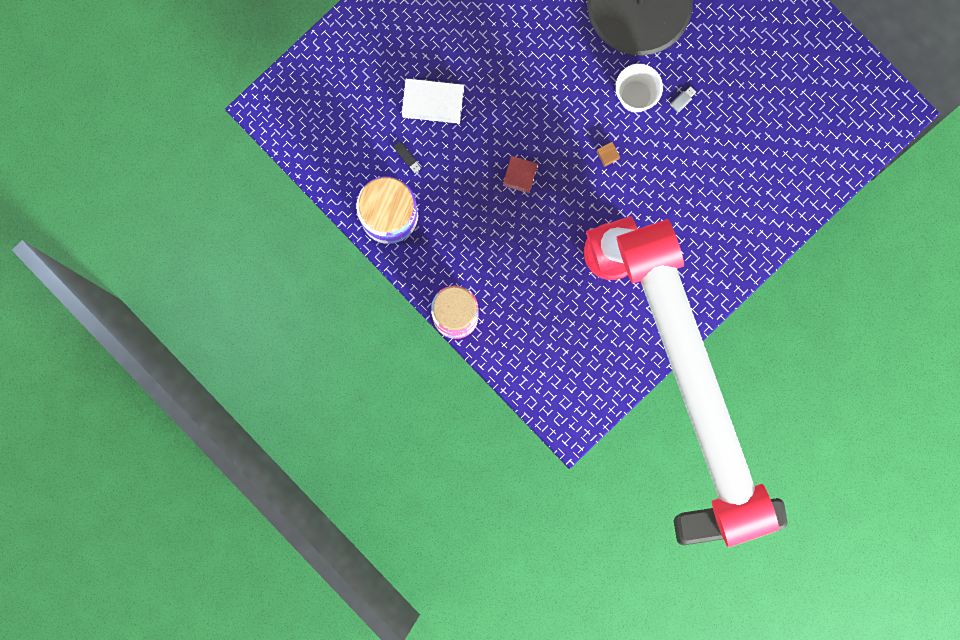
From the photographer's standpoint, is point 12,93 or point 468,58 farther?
point 12,93

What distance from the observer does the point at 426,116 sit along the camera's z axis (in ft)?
12.421

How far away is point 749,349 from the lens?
4510 mm

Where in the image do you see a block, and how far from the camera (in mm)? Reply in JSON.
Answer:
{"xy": [432, 101], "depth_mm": 3779}

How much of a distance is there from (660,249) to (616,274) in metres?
0.570

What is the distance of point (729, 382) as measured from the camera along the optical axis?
14.781ft

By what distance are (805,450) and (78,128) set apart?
4.628 feet

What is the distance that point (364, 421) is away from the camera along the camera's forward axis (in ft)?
14.764

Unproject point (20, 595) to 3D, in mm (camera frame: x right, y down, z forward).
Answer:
(-807, 484, 4477)

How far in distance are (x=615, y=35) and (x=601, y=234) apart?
1.115 ft

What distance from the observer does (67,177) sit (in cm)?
453.4

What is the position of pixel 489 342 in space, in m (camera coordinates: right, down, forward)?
(0.014, 0.033, 3.794)

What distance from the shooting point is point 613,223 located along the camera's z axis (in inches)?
144.58

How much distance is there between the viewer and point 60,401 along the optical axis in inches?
177.28

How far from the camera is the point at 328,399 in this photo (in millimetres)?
4503

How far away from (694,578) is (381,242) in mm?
1031

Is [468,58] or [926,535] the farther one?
[926,535]

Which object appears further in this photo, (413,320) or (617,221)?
(413,320)
